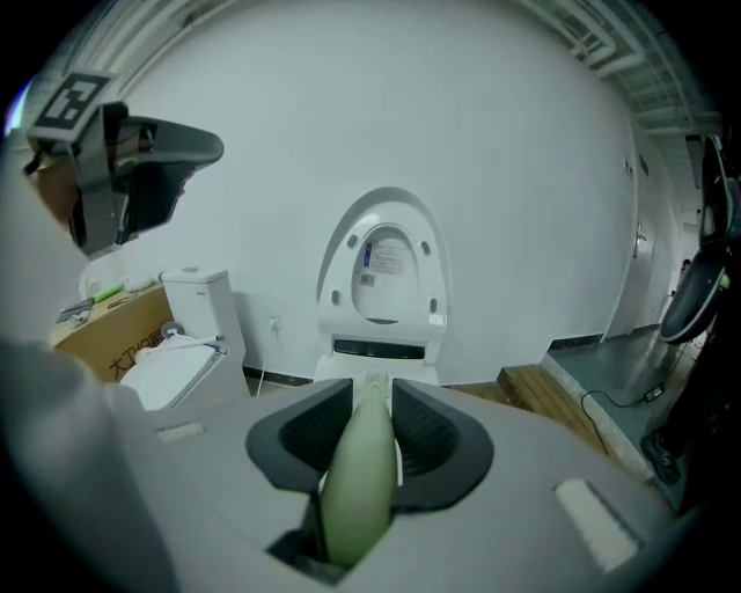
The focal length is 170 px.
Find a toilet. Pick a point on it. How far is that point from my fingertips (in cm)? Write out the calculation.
Where the fingertips would meet: at (362, 375), depth ≈ 10.7 cm
Toilet: at (384, 277), depth ≈ 58.0 cm
Ahead = object depth − fingertip depth = 58.0 − 10.7 = 47.3 cm
Right of the fingertips ≈ 4.5 cm
Down from the fingertips ≈ -10.7 cm
Distance = √(ahead² + right² + down²) = √(47.3² + 4.5² + (-10.7)²) = 48.7 cm
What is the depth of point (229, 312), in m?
0.60
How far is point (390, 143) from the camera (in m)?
0.50
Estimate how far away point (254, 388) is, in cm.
81.9
